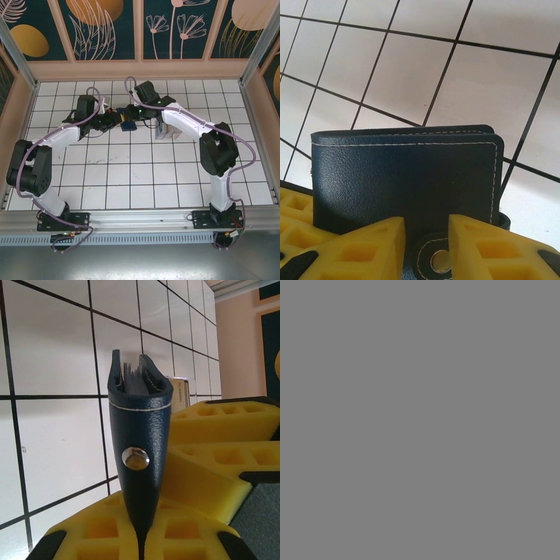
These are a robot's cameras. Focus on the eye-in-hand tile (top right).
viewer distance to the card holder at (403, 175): 8.8 centimetres
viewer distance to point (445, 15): 25.8 centimetres
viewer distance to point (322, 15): 36.5 centimetres
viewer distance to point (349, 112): 30.9 centimetres
